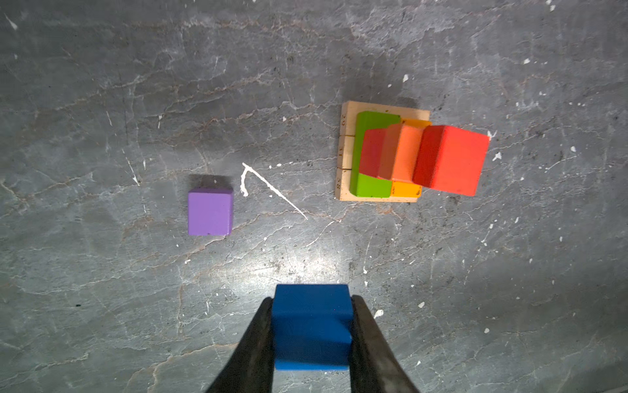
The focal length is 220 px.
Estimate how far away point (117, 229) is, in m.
0.162
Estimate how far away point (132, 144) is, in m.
0.155
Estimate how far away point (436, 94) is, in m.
0.202
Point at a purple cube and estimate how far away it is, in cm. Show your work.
Pixel: (210, 203)
Endpoints: (210, 189), (210, 234)
Size in pixels = 234 - 189 = 45 px
True size ≈ 3.2 cm
Distance from the camera = focal length × true size / size in pixels = 220 × 3.2 / 45 = 15.6 cm
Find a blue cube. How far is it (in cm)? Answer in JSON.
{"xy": [312, 310], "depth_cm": 7.9}
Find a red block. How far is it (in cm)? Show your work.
Pixel: (452, 150)
Endpoints: (419, 151), (482, 167)
Size in pixels = √((482 - 419)² + (167 - 151)²) = 65 px
True size ≈ 3.3 cm
Distance from the camera = focal length × true size / size in pixels = 220 × 3.3 / 65 = 11.2 cm
